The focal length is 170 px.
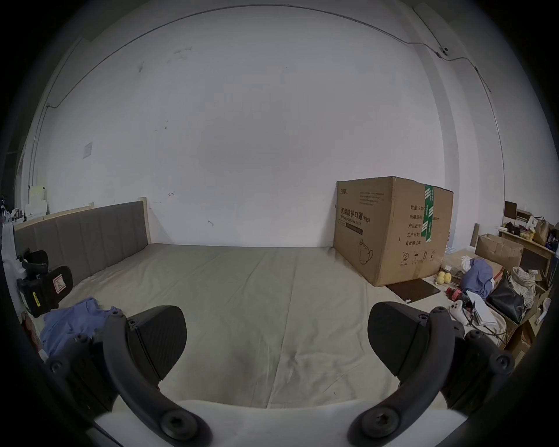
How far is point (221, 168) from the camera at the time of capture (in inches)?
42.83

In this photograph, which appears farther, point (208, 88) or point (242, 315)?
point (208, 88)

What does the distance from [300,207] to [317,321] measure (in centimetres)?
83.4

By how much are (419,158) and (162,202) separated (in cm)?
230.9

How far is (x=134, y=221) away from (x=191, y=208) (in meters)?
0.472

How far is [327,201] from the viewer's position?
118.3cm

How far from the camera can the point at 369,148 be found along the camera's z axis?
1106 millimetres

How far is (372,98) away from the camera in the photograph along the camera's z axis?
3.295ft

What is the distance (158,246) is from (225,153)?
2.863 ft

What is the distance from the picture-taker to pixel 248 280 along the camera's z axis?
71.1 cm

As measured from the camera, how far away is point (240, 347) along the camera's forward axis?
0.355 m

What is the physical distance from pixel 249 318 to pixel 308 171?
99.1cm

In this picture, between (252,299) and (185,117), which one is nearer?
(252,299)

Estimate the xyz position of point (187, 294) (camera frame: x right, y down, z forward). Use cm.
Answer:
(-36.7, 28.4, 55.7)

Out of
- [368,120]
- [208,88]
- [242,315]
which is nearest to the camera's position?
[242,315]

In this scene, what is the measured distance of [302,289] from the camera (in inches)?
26.13

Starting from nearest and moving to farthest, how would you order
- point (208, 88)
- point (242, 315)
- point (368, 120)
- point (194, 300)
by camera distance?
1. point (242, 315)
2. point (194, 300)
3. point (208, 88)
4. point (368, 120)

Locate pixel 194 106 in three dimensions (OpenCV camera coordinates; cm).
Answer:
(-65.8, -91.4, 96.5)

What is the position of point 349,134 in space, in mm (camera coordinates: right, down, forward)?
(535, -681, 1079)

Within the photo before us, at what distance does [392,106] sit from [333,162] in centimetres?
87.5

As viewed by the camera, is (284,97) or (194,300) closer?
(194,300)

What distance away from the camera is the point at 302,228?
3.968ft

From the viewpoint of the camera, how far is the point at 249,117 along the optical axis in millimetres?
1023
